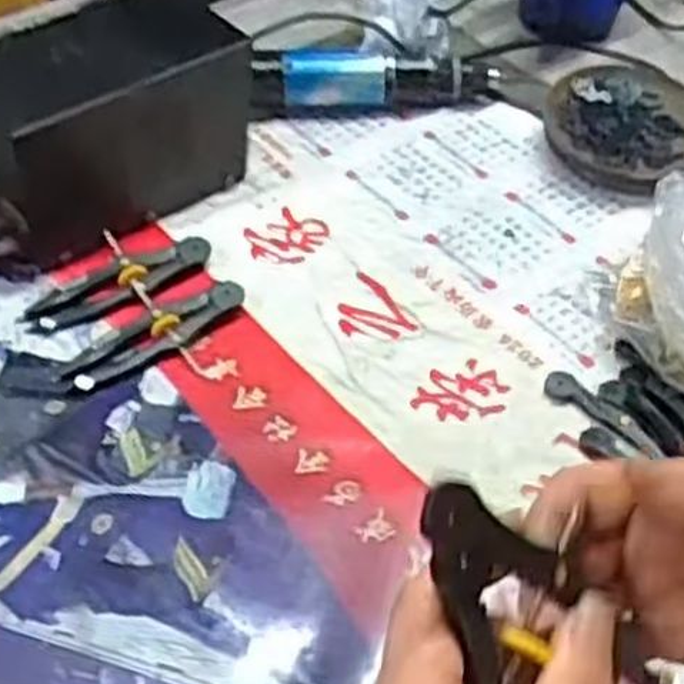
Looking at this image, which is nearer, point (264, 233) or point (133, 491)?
point (133, 491)

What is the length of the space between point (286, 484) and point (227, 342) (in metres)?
0.10

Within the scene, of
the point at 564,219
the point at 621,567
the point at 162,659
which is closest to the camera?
the point at 621,567

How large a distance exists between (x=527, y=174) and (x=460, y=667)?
0.52m

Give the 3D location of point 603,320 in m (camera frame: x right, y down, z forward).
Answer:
(0.154, -0.013, 0.631)

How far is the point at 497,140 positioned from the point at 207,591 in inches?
15.58

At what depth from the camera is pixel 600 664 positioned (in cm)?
26.9

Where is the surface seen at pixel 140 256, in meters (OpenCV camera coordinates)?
(-0.118, -0.050, 0.650)

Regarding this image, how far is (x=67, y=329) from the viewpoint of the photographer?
24.19 inches

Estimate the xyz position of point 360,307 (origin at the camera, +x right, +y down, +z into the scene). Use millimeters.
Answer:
(11, -20, 640)

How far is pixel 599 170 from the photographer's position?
715mm

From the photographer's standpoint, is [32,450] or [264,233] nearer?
[32,450]

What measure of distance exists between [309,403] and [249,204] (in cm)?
16.7

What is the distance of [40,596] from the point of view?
1.674 feet

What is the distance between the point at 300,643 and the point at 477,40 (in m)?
0.52

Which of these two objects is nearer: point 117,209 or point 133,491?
point 133,491

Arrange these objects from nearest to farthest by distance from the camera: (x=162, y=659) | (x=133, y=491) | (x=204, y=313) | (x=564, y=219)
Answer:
(x=162, y=659), (x=133, y=491), (x=204, y=313), (x=564, y=219)

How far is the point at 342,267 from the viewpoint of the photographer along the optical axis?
0.66 m

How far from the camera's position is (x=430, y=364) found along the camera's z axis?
60.8 cm

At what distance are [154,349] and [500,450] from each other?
196mm

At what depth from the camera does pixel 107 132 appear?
689 millimetres

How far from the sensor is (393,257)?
26.33 inches

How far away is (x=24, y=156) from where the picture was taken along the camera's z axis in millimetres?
614
